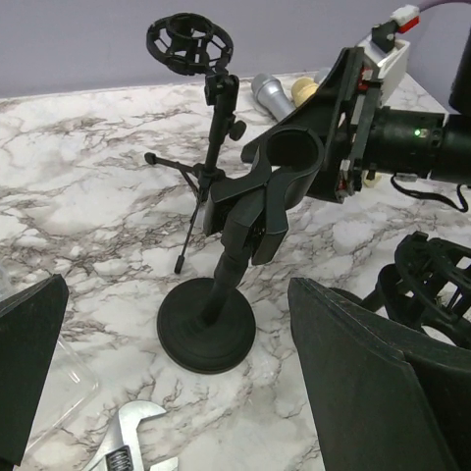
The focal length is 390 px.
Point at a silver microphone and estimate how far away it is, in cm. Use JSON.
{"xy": [268, 90], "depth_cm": 65.0}
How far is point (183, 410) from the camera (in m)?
0.377
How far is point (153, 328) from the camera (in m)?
0.420
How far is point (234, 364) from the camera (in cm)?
40.3
